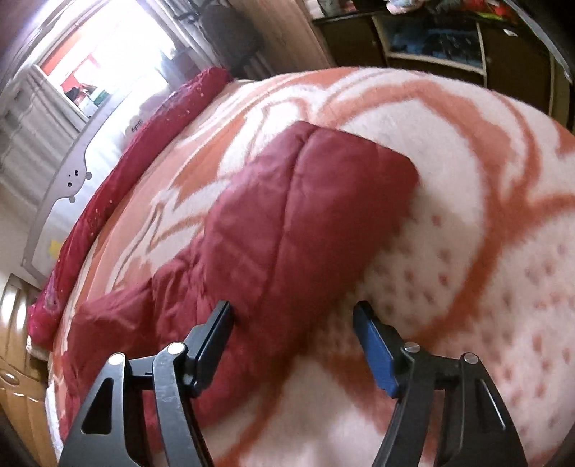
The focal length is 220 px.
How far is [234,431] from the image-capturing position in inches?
4.08

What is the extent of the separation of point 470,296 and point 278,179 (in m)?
0.123

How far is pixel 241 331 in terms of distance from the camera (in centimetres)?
11.8

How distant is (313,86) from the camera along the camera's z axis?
242 millimetres

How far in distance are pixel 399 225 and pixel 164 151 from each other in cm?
76.7

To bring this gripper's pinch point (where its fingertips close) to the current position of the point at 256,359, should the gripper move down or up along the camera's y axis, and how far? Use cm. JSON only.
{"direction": "down", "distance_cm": 2.8}

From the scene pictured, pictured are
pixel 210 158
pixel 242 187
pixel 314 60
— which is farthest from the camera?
pixel 314 60

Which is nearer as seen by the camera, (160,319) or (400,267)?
(400,267)

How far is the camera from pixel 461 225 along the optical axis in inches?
3.38

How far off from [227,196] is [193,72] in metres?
1.533

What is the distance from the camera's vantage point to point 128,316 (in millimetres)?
152

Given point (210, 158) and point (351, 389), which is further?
point (210, 158)

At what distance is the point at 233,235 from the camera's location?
0.449 feet

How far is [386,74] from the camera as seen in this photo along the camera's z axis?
0.173 meters

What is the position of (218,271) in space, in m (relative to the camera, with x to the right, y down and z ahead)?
(-0.047, 0.016, 0.135)

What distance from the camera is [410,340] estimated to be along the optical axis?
0.284 ft

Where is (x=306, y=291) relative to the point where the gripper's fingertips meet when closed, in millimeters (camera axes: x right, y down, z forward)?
(6, -14, -21)

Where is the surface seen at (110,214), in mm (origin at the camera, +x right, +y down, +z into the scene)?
(-690, -123, 628)

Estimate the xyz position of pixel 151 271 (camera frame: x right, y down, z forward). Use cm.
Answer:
(-19.4, 3.4, 26.1)

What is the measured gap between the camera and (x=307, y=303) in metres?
0.110

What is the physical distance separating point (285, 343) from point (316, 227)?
64 mm

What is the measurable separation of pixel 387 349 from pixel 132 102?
150.7 centimetres

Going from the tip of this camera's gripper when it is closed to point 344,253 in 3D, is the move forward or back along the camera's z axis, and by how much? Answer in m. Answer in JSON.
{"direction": "back", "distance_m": 0.024}

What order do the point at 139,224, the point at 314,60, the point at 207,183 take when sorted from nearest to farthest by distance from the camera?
1. the point at 207,183
2. the point at 139,224
3. the point at 314,60

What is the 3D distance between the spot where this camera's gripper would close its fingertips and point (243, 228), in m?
0.057

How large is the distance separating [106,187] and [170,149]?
1.175ft

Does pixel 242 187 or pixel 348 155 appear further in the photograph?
pixel 242 187
